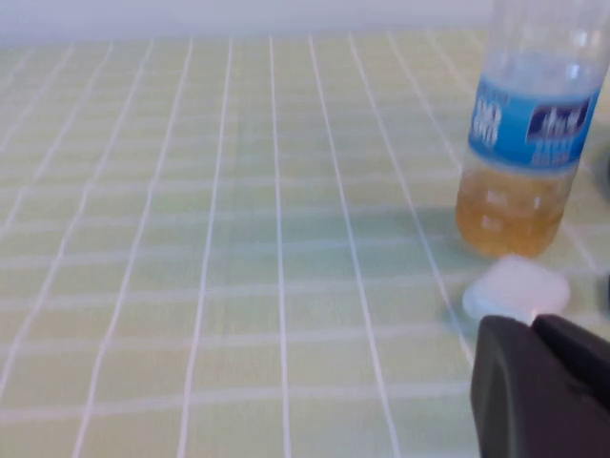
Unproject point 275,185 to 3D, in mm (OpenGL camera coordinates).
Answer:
(-20, 40, -442)

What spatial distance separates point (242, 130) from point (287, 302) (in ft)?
0.749

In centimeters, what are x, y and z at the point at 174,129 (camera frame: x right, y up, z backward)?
(-11.4, 9.8, -52.2)

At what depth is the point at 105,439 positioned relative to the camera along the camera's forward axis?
0.270m

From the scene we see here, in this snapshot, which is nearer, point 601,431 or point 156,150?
point 601,431

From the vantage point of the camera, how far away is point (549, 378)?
8.5cm

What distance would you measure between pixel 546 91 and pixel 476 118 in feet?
0.145

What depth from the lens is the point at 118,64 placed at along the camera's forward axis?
2.154ft

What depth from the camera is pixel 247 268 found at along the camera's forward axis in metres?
0.364

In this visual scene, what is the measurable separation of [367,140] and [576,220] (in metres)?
0.179

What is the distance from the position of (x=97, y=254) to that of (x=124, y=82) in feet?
0.964

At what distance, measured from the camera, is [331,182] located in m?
0.443

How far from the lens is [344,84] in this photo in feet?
1.935

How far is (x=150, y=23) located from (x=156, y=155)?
0.964ft

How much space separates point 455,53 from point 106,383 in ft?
1.714

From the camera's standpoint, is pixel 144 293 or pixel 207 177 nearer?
pixel 144 293

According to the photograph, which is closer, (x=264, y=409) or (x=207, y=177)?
(x=264, y=409)

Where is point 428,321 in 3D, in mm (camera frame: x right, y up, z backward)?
(71, -47, -323)

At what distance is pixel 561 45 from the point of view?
0.285m

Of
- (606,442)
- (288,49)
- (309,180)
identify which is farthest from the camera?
(288,49)

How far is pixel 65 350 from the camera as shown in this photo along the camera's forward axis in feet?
1.034

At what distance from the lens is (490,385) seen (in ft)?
0.328

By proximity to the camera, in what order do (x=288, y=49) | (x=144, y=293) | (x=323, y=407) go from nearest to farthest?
(x=323, y=407) < (x=144, y=293) < (x=288, y=49)
